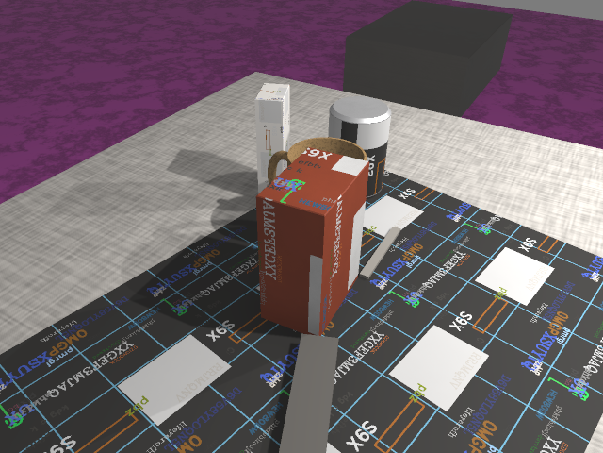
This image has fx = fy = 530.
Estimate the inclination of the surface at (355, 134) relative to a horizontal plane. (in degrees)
90
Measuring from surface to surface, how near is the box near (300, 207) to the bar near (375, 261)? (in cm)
0.3
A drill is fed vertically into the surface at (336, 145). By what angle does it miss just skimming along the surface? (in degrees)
0
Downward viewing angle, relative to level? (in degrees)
36
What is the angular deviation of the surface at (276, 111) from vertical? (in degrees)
0
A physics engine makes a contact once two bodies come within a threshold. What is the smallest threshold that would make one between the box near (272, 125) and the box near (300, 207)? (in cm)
11.8
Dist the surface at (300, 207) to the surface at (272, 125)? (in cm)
22.2
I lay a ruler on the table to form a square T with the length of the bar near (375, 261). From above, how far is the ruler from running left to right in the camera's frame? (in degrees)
28
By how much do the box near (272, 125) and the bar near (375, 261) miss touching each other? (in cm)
13.9
